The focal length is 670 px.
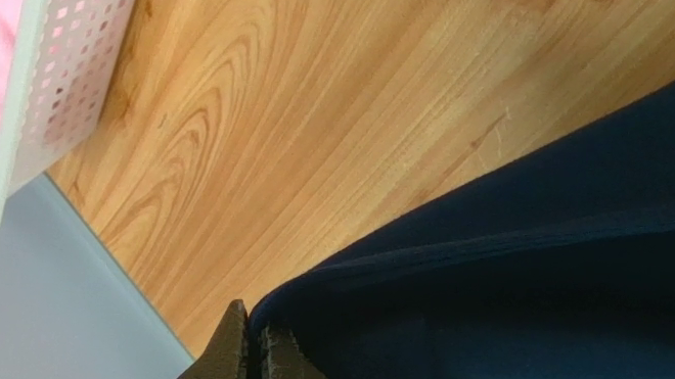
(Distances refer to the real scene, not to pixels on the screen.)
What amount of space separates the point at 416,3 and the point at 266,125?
10.6 cm

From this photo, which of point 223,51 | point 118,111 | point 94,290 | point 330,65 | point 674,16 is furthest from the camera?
point 94,290

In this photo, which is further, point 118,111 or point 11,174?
point 118,111

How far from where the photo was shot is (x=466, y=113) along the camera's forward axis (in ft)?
0.985

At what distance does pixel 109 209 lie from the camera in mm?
457

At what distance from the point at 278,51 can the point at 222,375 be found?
26.5 centimetres

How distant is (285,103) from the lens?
0.350m

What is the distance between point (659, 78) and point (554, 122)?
0.040 meters

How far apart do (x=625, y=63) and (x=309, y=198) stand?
164 mm

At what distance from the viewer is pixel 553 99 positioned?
279 millimetres

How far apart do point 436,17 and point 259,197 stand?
144 millimetres

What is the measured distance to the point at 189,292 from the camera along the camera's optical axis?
43.8 cm

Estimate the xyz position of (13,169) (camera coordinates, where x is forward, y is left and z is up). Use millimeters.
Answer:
(351, 180, 12)

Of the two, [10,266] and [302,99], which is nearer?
[302,99]

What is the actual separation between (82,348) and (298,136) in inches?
10.73

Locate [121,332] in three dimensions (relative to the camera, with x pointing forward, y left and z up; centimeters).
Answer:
(51.5, 17.6, -11.6)

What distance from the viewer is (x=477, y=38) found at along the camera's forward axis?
28.8 cm

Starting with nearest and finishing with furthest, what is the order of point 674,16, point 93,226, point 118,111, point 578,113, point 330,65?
point 674,16
point 578,113
point 330,65
point 118,111
point 93,226

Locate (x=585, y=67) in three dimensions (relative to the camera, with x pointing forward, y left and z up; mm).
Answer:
(269, -93, 46)

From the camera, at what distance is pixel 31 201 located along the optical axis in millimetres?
537

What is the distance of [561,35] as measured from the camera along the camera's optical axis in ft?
0.887

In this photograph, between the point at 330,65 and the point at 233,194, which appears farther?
the point at 233,194

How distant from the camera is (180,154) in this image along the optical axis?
0.403m
